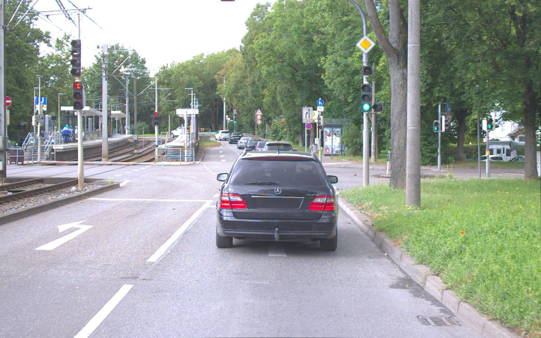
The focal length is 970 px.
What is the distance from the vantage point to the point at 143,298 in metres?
9.84

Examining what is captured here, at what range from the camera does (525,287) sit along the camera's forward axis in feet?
28.2

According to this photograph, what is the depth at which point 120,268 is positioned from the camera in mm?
12025

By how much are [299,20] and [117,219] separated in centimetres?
5736

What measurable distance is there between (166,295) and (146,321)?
148 cm

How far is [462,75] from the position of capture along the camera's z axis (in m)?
29.7

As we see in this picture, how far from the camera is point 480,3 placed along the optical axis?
3411 centimetres

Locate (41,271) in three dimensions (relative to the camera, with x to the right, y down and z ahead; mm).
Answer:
(-2725, 1256, 11573)

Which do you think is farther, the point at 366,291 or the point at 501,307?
the point at 366,291

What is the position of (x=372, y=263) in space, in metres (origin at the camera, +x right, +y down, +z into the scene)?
(1.43, 1.34, 13.30)

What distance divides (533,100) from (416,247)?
62.5 ft

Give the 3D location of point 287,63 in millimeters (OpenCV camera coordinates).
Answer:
(1495, -8044, 76482)

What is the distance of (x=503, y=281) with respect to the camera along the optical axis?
30.1ft

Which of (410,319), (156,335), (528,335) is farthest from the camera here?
(410,319)

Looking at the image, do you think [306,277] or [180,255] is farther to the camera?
[180,255]

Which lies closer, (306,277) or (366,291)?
(366,291)

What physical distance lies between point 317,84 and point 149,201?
55.3 m

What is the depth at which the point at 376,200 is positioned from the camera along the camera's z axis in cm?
2213

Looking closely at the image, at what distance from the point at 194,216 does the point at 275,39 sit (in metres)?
57.7

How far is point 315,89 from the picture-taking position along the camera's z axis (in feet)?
258

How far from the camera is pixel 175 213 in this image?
2069cm

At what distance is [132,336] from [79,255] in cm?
563

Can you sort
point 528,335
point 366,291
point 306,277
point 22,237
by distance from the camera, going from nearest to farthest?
point 528,335 < point 366,291 < point 306,277 < point 22,237
